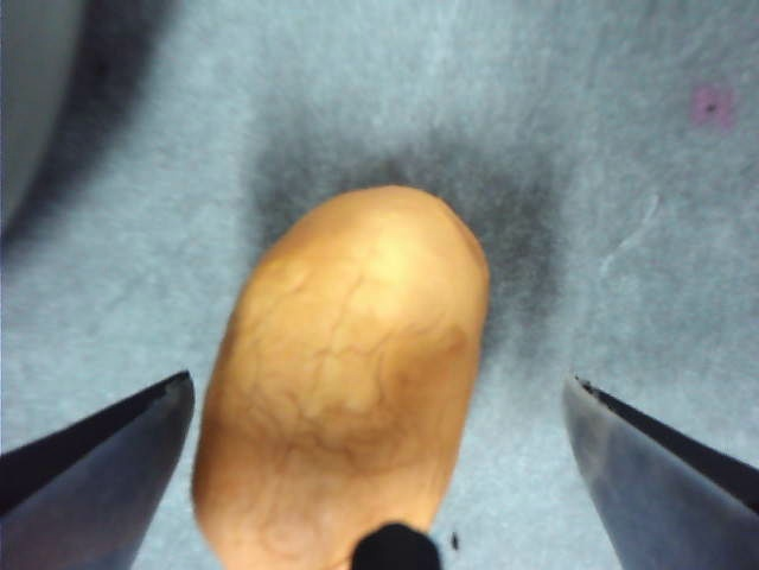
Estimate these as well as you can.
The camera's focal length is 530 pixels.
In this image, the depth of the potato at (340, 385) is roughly 90 mm.
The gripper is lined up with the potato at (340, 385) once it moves 8 mm left and 24 mm up.
